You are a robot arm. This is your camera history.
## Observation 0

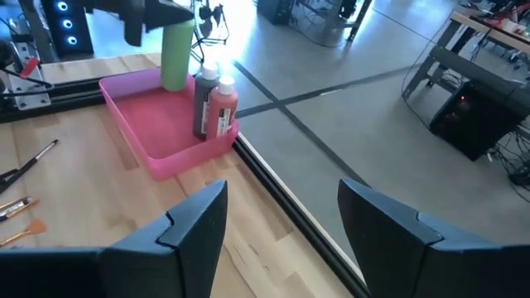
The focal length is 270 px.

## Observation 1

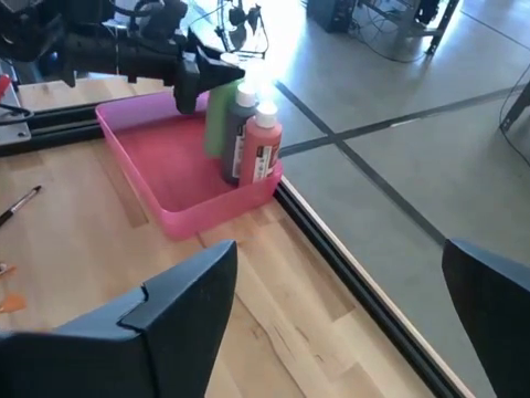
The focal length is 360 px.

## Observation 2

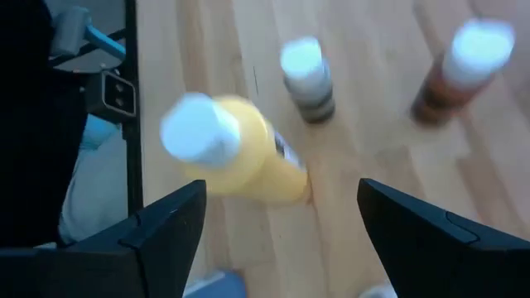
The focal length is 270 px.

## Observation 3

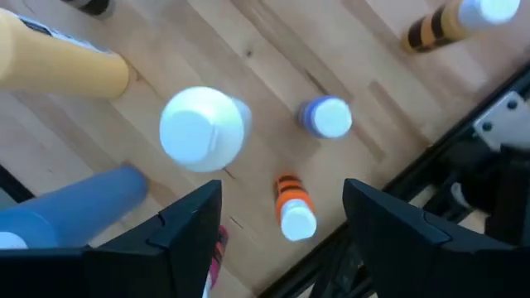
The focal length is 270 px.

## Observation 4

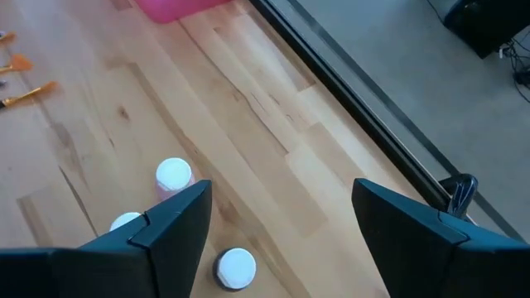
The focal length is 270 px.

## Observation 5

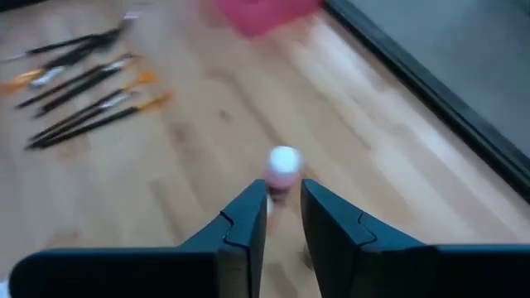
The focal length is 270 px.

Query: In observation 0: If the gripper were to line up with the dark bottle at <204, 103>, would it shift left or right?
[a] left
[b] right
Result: a
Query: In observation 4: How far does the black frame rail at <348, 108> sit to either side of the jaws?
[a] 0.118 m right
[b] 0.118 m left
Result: a
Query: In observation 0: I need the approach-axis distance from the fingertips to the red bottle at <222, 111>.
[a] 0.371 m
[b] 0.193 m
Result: a
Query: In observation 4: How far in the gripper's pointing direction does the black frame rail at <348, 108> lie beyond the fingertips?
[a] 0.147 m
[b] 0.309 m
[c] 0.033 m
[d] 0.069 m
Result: b
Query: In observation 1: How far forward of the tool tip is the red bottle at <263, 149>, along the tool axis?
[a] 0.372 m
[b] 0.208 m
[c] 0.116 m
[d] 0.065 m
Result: a
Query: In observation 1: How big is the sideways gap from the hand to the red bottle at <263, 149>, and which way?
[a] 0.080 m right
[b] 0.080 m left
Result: b
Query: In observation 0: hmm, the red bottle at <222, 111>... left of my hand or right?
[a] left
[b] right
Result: a
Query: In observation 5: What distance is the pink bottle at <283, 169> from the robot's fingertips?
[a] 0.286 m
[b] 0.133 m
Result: b
